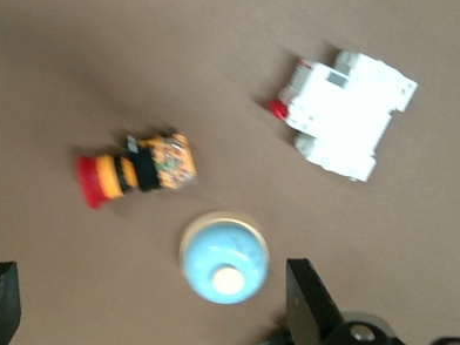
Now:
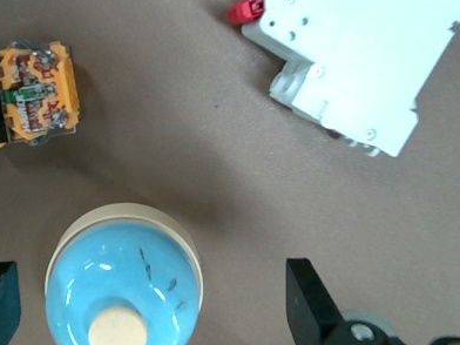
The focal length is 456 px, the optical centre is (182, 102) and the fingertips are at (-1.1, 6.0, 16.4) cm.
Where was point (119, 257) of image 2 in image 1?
[222, 242]
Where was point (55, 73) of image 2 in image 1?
[182, 153]
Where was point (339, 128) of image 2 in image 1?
[333, 170]
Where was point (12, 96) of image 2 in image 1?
[162, 167]
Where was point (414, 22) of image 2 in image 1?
[369, 112]
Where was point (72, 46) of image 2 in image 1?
[183, 130]
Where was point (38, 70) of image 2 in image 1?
[174, 153]
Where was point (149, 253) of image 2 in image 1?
[237, 239]
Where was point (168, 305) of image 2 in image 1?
[251, 264]
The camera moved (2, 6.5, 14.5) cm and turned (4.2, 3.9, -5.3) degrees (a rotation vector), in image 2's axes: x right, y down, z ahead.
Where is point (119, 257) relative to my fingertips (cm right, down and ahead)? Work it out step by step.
In image 1: (222, 242)
Lens distortion: small
Corrected for the turn = (222, 242) rotated by (-4.2, -3.9, 5.3) degrees = (177, 281)
Parallax in x = 177 - 119 = 58 px
Pixels from centre = 177 - 182 = -5 px
Depth = (focal length × move right - pixels from centre × move ahead) / parallax = (456 × 2 - (-5) × 14.5) / 58 = (912 - (-72.5)) / 58 = 984.5 / 58 = 17.0 cm
Right of the camera = (x - centre x) × depth / focal length = (119 - 182) × 17.0 / 456 = -2.3 cm
Down from the camera = (y - centre y) × depth / focal length = (257 - 102) × 17.0 / 456 = 5.8 cm
From the fingertips = (right, down, depth) - fingertips = (-2.3, 5.8, 17.0) - (-1.1, 6.0, 16.4) = (-1.2, -0.2, 0.6) cm
Between the fingers? maybe
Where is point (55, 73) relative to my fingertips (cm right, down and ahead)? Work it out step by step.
In image 1: (182, 153)
Lens distortion: small
Corrected for the turn = (182, 153) rotated by (-4.2, -3.9, 5.3) degrees = (144, 186)
Parallax in y = 186 - 73 = 113 px
Pixels from centre = 186 - 102 = 84 px
Depth = (focal length × move down - pixels from centre × move ahead) / parallax = (456 × 6.5 - 84 × 14.5) / 113 = (2964 - 1218) / 113 = 1746 / 113 = 15.5 cm
Right of the camera = (x - centre x) × depth / focal length = (55 - 182) × 15.5 / 456 = -4.3 cm
Down from the camera = (y - centre y) × depth / focal length = (73 - 102) × 15.5 / 456 = -1.0 cm
From the fingertips = (right, down, depth) - fingertips = (-4.3, -1.0, 15.5) - (-1.1, 6.0, 16.4) = (-3.2, -7.0, -0.9) cm
Between the fingers? no
